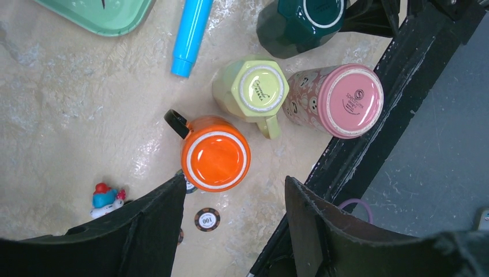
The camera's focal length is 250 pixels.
**Question:** Figure out whether the orange mug lies left or right of the hand.
**Answer:** left

**Question:** How much reach is still needed along the approach axis to get level with the ice-cream toy at x=107, y=200, in centimetres? Number only.
**Answer:** 7.6

**Question:** What forward advance puts the fingertips level with the orange mug, in centimetres? Number only.
**Answer:** 10.0

**Question:** Is the ice-cream toy at x=107, y=200 right of the gripper or left of it?
**Answer:** left

